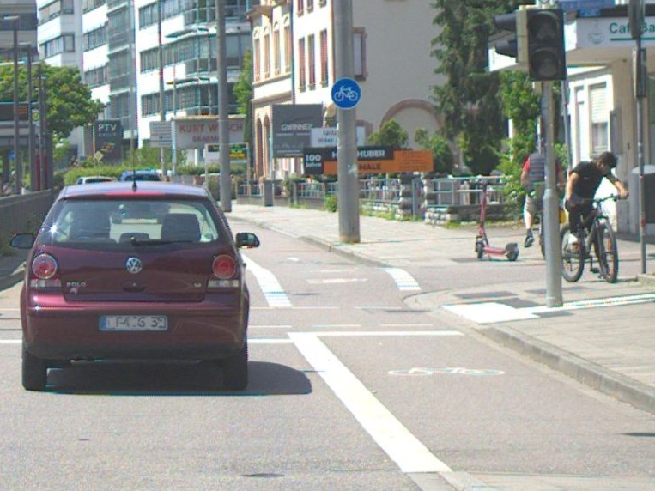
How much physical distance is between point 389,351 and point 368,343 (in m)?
0.89

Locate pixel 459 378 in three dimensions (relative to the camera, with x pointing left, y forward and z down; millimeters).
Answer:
(-954, 21364, 960)

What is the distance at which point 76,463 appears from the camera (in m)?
15.0

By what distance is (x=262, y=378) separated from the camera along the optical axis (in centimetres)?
2017

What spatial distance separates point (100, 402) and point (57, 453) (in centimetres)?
346

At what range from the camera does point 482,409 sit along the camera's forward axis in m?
18.8

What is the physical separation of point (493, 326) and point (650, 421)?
9.80 m

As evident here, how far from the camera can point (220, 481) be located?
14.1 metres

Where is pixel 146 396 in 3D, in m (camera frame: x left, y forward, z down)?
(1.18, 19.27, 0.98)

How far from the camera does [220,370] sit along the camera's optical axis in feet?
71.9

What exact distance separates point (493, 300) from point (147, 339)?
495 inches

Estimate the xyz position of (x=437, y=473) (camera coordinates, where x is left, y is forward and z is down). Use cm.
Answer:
(-54, 1463, 112)

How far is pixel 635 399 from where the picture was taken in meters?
19.5

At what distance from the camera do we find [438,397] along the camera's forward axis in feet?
64.0

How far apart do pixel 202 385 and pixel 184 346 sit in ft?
1.51

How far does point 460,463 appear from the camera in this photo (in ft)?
49.5

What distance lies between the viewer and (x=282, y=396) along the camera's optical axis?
63.6 feet
